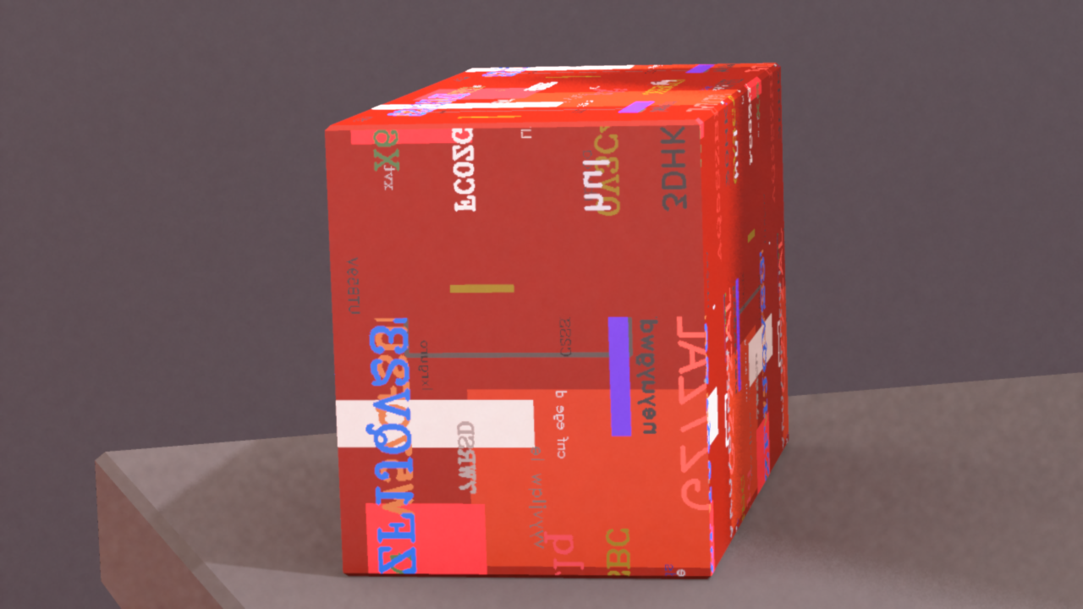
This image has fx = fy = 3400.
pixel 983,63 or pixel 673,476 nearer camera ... Pixel 673,476.
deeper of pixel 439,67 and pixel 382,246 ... Pixel 439,67.
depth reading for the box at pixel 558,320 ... 57.5 cm.
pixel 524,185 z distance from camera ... 57.3 cm.
